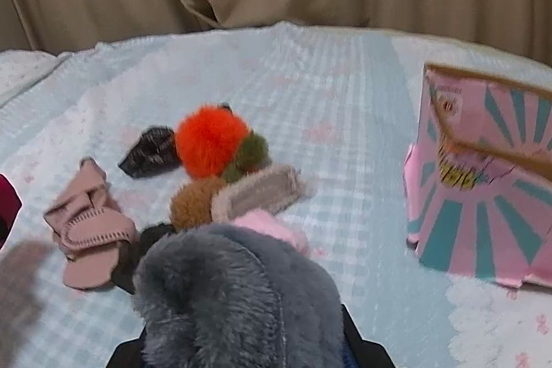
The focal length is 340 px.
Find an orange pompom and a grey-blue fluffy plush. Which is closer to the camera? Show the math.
Orange pompom: pixel (208, 136), depth ≈ 29.2 cm
Grey-blue fluffy plush: pixel (242, 317), depth ≈ 8.4 cm
Comparison: 8.4 < 29.2
Closer to the camera: grey-blue fluffy plush
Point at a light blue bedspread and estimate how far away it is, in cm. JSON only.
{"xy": [363, 113], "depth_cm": 40.9}
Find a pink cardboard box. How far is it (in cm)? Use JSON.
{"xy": [530, 184], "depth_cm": 14.5}
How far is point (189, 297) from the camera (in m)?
0.09
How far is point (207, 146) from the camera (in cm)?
29.2
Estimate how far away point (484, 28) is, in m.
0.69
